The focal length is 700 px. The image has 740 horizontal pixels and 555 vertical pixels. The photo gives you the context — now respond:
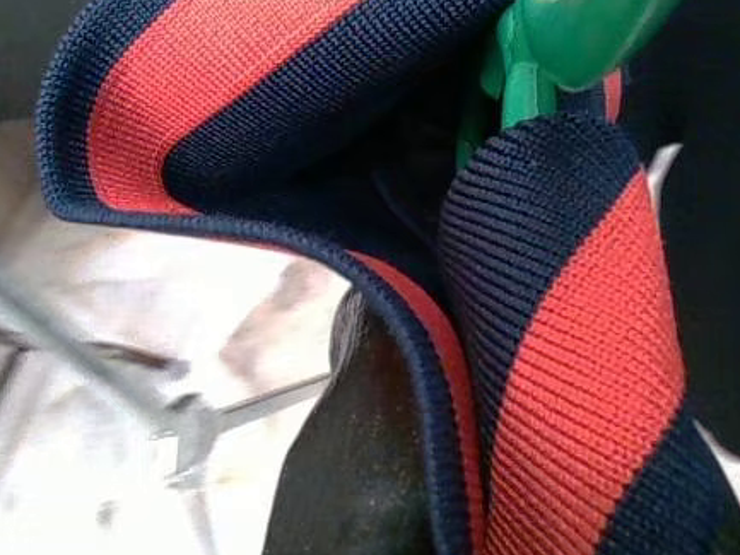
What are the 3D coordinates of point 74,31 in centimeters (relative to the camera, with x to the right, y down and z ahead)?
(-2.9, -2.5, 7.1)

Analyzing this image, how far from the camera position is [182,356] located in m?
1.056

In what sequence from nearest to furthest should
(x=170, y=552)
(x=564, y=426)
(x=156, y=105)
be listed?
(x=564, y=426) → (x=156, y=105) → (x=170, y=552)

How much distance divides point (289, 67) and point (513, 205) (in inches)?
1.14

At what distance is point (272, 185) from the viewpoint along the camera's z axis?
0.278 feet

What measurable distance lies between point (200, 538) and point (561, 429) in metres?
0.906

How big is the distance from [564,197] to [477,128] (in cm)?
2.6

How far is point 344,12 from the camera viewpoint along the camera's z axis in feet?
0.227

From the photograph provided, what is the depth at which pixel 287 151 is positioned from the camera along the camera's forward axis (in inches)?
3.15

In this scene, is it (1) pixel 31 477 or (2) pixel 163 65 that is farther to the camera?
(1) pixel 31 477

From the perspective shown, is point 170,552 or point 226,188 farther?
point 170,552

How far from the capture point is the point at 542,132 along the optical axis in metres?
0.061

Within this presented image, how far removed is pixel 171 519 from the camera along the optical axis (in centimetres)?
91.2

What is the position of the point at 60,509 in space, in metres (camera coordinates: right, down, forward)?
(-0.408, 0.308, 0.969)

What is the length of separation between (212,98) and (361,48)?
1.6cm

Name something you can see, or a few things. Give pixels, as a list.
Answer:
- folded collar (392,166)

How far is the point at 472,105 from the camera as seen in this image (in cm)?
8.1

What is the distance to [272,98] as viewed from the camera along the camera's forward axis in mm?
74
